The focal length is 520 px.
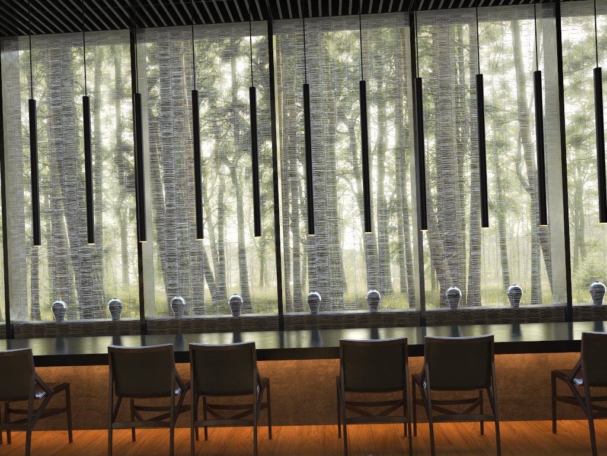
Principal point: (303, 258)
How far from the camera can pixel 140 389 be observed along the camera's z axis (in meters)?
3.69

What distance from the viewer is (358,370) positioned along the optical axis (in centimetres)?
359

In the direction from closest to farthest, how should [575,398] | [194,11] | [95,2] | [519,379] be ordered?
[575,398], [519,379], [95,2], [194,11]

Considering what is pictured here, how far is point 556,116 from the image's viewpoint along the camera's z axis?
549cm

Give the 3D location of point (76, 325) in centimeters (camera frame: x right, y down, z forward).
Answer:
(-250, 72, 576)

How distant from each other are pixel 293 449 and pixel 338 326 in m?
1.97

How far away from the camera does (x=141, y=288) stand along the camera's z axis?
5661mm

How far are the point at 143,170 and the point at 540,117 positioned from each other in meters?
3.33

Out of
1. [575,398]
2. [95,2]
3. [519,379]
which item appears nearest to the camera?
[575,398]

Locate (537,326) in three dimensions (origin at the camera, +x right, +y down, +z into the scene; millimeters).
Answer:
(2090, 603, 4679)

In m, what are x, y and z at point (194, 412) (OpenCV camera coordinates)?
(-0.76, 1.07, 3.66)

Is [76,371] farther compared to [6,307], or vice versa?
[6,307]

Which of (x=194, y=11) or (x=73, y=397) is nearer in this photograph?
(x=73, y=397)

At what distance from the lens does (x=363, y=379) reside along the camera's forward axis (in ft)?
11.8

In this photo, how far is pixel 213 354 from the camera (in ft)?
11.8

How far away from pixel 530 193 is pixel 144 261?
4.18 meters

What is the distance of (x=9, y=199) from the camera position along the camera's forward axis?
5805 millimetres

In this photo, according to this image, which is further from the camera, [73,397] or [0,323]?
[0,323]

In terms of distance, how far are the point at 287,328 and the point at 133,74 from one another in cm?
321

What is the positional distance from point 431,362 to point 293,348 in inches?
41.4

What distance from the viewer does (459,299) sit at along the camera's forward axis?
5535 millimetres

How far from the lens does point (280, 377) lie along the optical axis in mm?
4371

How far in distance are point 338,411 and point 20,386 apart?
231 cm
